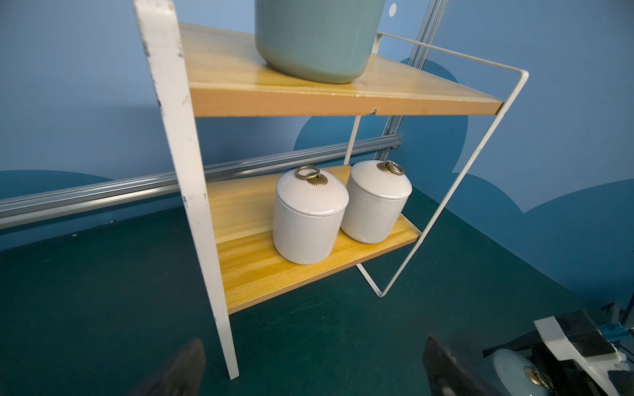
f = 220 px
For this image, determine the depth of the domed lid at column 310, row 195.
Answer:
Approx. 0.202 m.
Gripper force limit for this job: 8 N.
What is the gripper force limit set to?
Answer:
8 N
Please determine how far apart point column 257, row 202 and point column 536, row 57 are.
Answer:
Approx. 0.705 m.
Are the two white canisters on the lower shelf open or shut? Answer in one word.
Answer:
Shut
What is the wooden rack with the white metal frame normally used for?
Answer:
It is used for holding and storing things on its shelves.
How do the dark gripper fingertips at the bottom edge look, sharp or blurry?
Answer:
Blurry
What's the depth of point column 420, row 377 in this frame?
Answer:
Approx. 0.329 m.
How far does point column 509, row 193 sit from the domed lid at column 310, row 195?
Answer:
Approx. 0.687 m.
